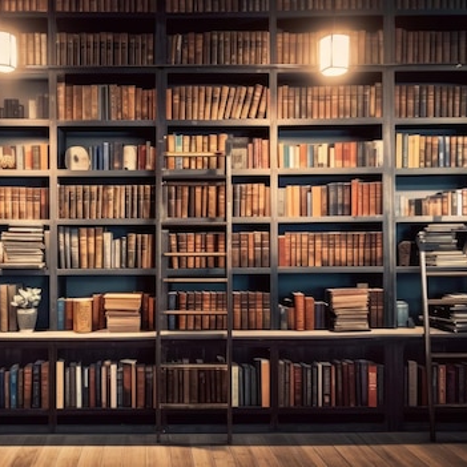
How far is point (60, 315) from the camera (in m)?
4.27
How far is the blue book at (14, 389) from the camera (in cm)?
411.7
